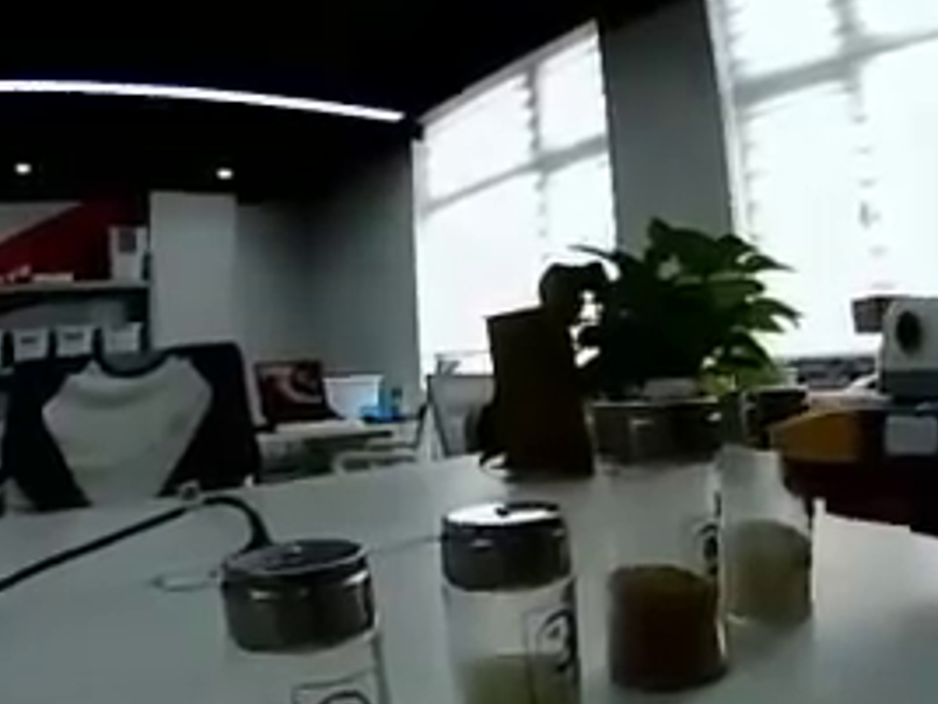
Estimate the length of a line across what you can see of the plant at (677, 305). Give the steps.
Physical size ≈ 32.7 cm
Opposite edges: (556, 316), (775, 297)
Size in pixels = √((775 − 556)² + (316 − 297)²) = 220 px
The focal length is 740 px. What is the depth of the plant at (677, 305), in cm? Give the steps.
Distance = focal length × physical size ÷ size in pixels = 740 × 32.7 ÷ 220 = 110.0 cm
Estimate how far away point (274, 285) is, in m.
5.204
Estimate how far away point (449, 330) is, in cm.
425.8
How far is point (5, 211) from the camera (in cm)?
400.8
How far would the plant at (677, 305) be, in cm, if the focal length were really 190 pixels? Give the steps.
Distance = focal length × physical size ÷ size in pixels = 190 × 32.7 ÷ 220 = 28.2 cm
